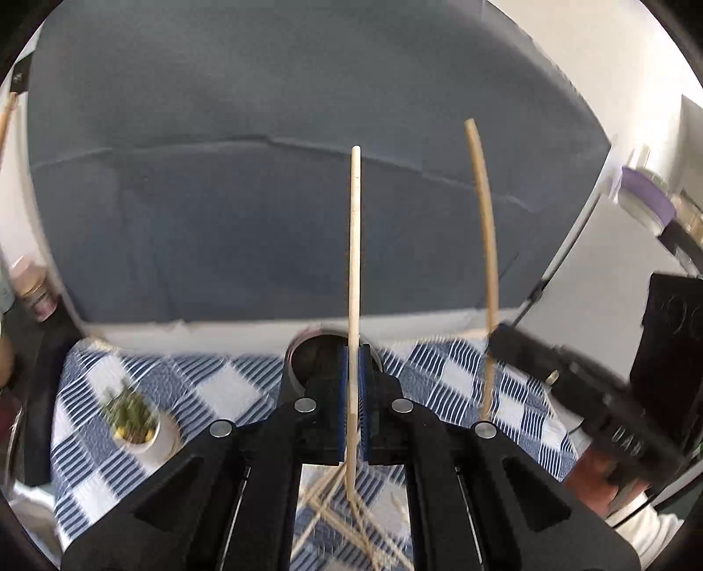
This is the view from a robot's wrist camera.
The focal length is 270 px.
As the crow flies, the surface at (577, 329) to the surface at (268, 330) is 865 millimetres.
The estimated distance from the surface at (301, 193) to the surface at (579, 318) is 845 millimetres.
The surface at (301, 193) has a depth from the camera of 321 millimetres.
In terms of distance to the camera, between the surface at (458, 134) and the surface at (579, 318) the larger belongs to the surface at (579, 318).
